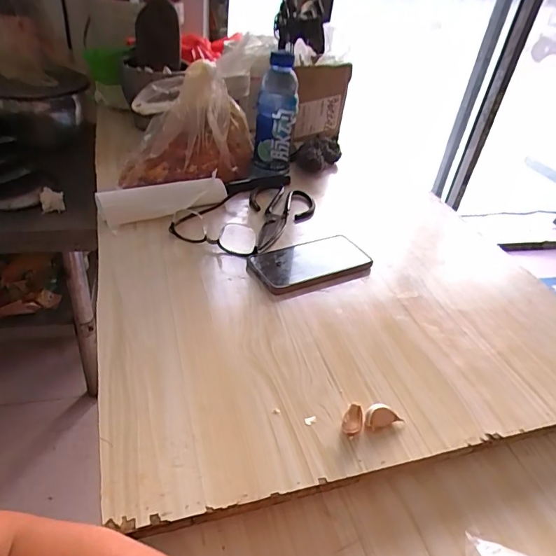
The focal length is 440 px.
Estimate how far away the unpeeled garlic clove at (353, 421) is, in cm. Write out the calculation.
Opposite edges: (356, 403), (349, 436)
True span ≈ 3.1 cm
Span in the image = sqrt((356 - 349)^2 + (436 - 403)^2) = 34 px
Depth = focal length * true span / span in the image = 440 * 3.1 / 34 = 40.1 cm
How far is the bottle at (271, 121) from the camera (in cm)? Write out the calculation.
Opposite edges: (282, 50), (271, 175)
True span ≈ 21.5 cm
Span in the image = sqrt((282 - 271)^2 + (175 - 50)^2) = 125 px
Depth = focal length * true span / span in the image = 440 * 21.5 / 125 = 75.7 cm
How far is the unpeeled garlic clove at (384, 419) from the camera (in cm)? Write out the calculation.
Opposite edges: (364, 420), (403, 420)
True span ≈ 3.6 cm
Span in the image = 403 - 364 = 39 px
Depth = focal length * true span / span in the image = 440 * 3.6 / 39 = 40.6 cm
